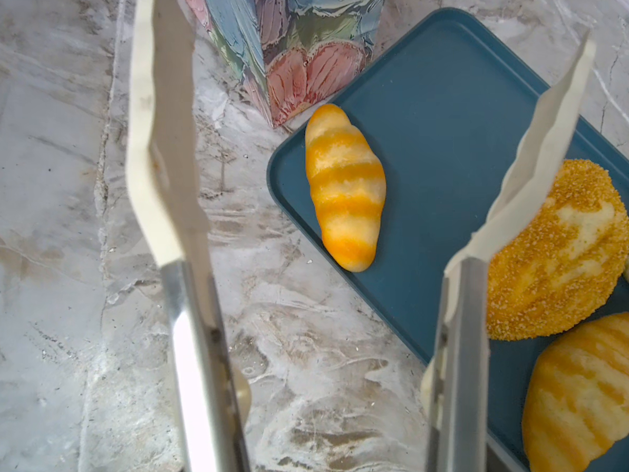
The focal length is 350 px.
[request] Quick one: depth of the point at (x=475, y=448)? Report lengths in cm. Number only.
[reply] 6.1
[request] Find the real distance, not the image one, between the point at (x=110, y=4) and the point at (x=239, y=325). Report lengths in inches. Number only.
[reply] 11.9
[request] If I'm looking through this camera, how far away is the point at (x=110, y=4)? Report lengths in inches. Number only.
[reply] 13.8
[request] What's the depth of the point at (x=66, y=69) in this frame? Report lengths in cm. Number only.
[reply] 33.2
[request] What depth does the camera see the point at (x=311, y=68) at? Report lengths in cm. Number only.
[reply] 30.2
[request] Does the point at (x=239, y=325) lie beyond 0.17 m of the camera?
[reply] Yes.
